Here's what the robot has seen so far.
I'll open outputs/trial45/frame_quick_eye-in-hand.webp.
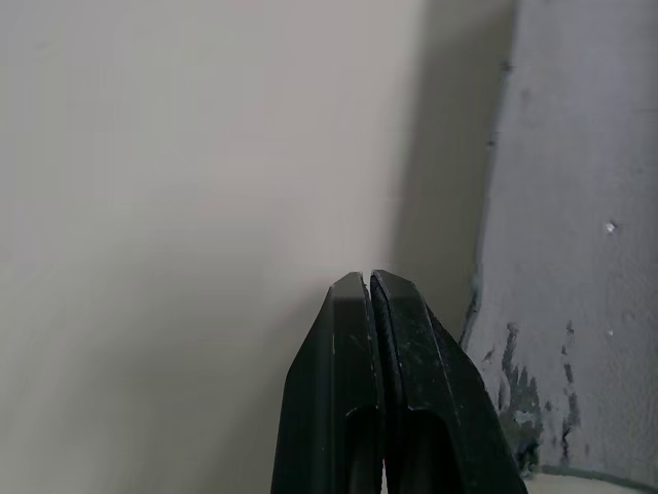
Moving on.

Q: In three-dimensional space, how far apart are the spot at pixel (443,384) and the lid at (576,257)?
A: Roughly 0.054 m in a straight line.
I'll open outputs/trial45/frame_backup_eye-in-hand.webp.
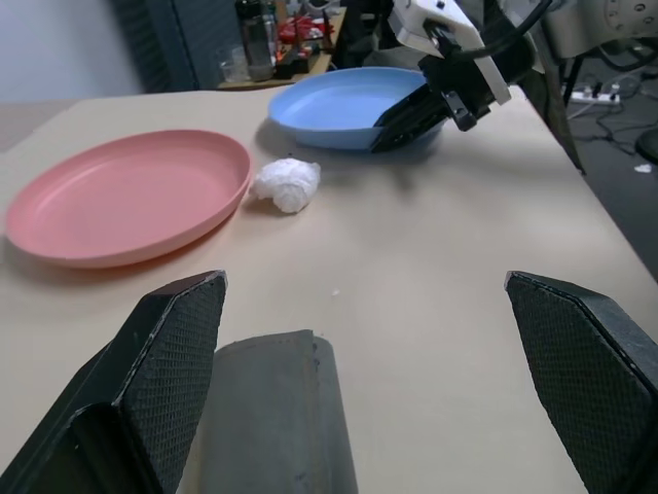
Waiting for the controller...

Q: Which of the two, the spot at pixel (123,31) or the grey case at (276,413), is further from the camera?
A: My answer is the spot at pixel (123,31).
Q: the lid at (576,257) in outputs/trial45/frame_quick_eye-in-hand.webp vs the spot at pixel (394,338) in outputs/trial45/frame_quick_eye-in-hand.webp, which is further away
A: The lid at (576,257) in outputs/trial45/frame_quick_eye-in-hand.webp is the farther one.
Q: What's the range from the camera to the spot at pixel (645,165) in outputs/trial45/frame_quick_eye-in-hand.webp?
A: It's roughly 0.097 m from the lens.
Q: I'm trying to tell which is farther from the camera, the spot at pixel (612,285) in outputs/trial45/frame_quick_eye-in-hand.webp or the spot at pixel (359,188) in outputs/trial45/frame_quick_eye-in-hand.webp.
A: Farther: the spot at pixel (359,188) in outputs/trial45/frame_quick_eye-in-hand.webp
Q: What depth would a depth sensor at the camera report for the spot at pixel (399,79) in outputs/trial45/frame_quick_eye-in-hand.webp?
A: Roughly 0.125 m.
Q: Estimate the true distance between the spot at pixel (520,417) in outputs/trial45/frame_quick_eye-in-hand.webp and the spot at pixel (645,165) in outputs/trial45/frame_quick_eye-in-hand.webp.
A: approx 0.068 m
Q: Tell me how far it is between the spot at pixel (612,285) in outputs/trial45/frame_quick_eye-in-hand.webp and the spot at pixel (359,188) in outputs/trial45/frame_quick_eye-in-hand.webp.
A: The distance is about 0.066 m.
